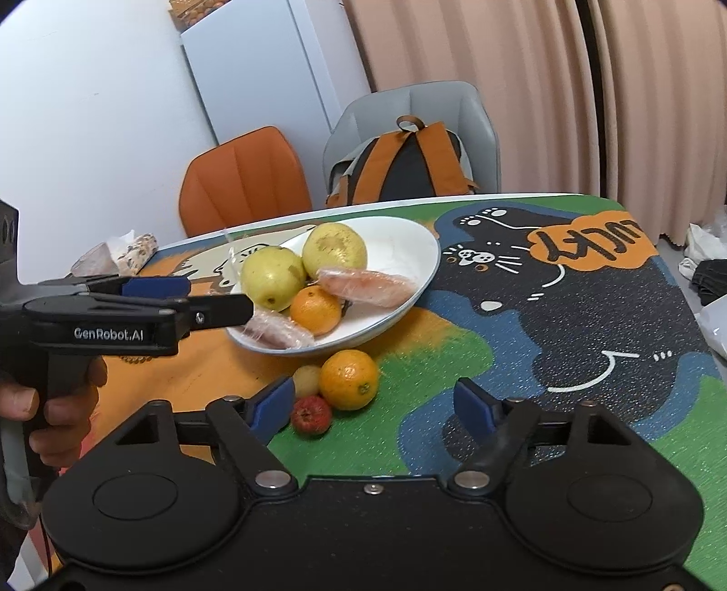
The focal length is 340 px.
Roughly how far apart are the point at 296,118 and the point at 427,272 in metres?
1.017

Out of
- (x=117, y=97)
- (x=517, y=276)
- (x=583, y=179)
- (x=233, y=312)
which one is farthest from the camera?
(x=583, y=179)

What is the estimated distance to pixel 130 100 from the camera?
77.2 cm

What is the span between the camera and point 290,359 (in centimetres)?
27.9

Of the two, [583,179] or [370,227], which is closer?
[370,227]

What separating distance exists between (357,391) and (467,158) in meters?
0.637

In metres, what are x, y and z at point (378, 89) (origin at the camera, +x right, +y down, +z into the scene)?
(0.022, -0.930, 1.298)

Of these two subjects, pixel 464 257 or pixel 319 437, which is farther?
pixel 464 257

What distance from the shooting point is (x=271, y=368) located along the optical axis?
0.901ft

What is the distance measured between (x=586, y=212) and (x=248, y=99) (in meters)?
1.149

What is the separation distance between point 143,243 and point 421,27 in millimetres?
1318

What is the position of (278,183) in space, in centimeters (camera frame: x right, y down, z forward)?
(-31.8, -38.9, 106.0)

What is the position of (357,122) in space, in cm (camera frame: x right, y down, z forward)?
(-4.2, -47.7, 82.8)

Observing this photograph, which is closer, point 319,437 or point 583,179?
point 319,437

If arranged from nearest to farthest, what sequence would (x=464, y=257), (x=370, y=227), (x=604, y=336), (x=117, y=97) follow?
(x=604, y=336) < (x=464, y=257) < (x=370, y=227) < (x=117, y=97)

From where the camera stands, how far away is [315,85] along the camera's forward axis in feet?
3.102

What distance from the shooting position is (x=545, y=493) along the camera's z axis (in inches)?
1.90

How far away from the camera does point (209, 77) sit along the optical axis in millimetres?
964

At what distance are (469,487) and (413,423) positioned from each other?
15.4 cm

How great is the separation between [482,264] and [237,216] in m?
1.036

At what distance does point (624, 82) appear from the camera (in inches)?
34.62

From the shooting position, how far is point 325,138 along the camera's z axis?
1055 mm

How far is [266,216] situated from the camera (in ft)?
3.704
